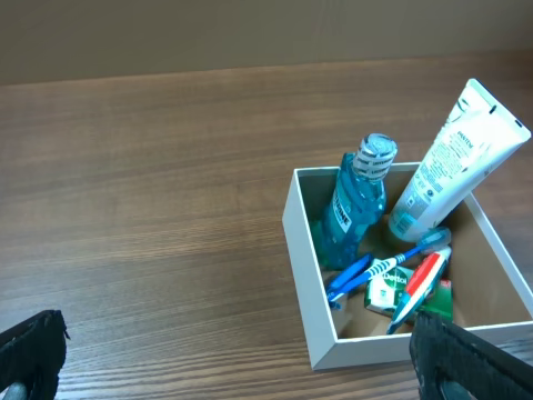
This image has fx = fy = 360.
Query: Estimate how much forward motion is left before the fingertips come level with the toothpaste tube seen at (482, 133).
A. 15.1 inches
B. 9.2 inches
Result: B
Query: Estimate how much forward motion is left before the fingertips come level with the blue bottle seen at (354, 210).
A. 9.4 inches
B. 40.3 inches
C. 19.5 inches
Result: A
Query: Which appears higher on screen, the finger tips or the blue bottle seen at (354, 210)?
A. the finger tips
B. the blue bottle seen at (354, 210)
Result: B
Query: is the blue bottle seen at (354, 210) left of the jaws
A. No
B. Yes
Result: A
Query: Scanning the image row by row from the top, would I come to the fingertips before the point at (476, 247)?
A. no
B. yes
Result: A
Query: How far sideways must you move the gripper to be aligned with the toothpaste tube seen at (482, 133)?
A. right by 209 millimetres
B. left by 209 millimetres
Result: A
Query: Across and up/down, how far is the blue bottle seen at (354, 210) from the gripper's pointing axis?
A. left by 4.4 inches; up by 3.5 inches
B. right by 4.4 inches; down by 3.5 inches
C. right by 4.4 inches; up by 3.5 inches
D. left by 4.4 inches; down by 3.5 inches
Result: B
